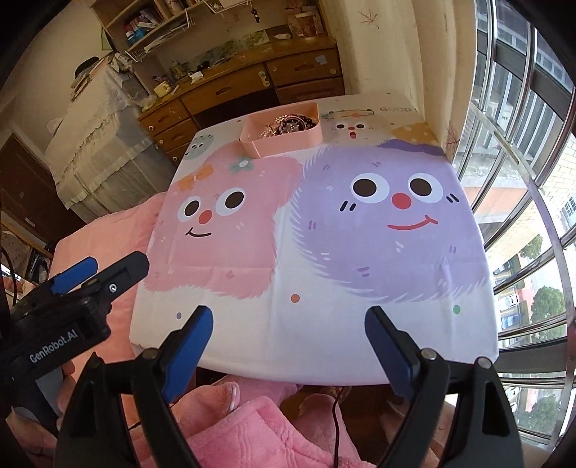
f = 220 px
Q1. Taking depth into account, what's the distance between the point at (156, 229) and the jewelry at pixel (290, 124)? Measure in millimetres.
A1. 395 millimetres

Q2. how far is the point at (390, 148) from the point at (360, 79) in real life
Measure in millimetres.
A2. 305 millimetres

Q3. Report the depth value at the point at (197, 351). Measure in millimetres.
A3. 91 millimetres

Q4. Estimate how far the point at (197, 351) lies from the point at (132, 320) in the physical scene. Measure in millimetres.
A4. 425 millimetres

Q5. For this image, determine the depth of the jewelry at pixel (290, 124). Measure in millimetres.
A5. 432 millimetres

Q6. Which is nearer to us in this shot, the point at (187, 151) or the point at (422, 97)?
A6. the point at (422, 97)

